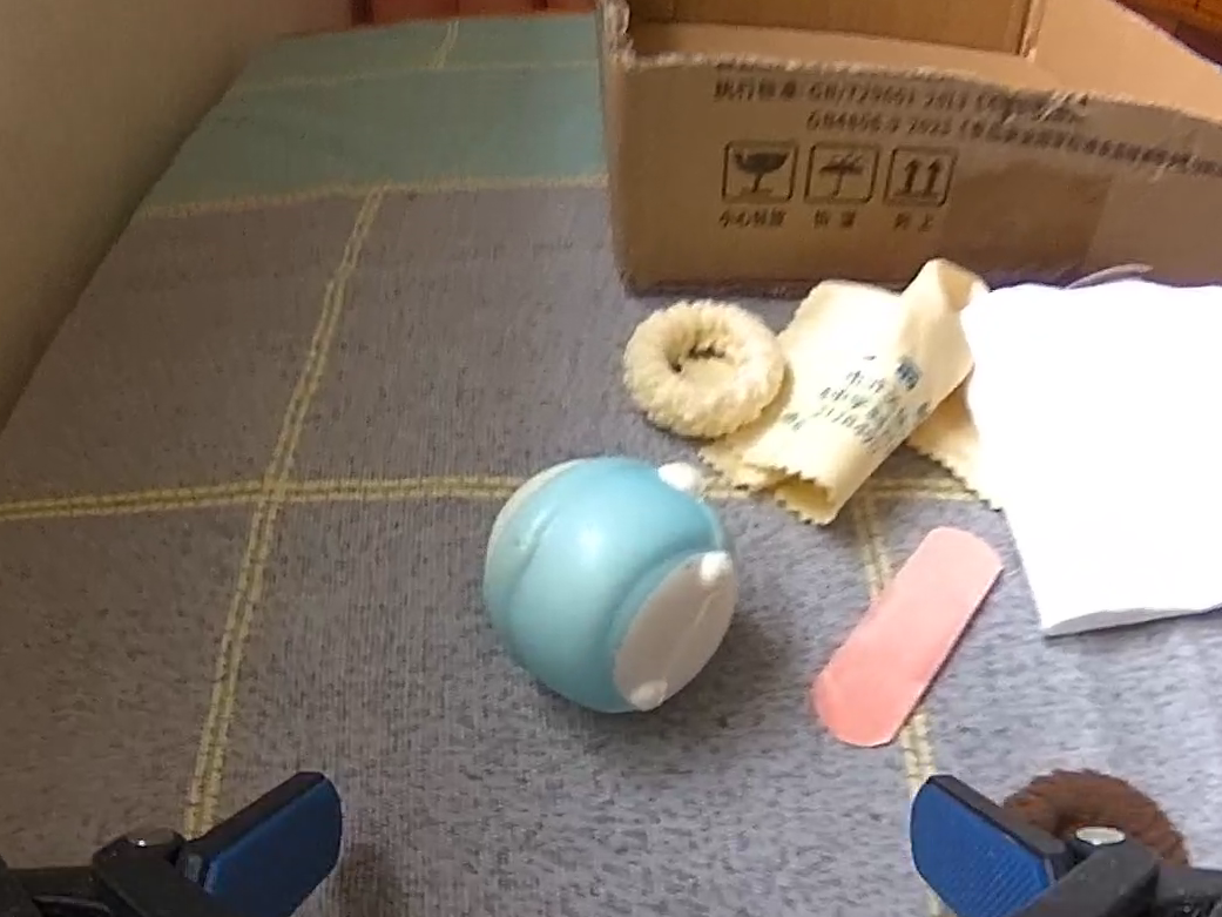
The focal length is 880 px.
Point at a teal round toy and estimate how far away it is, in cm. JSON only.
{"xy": [608, 584], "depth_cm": 14.4}
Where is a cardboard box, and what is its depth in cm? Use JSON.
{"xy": [816, 101], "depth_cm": 20.4}
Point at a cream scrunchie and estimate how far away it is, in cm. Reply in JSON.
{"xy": [706, 366], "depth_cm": 23.2}
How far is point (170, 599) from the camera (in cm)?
18.9
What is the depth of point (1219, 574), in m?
0.182
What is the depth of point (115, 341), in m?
0.249
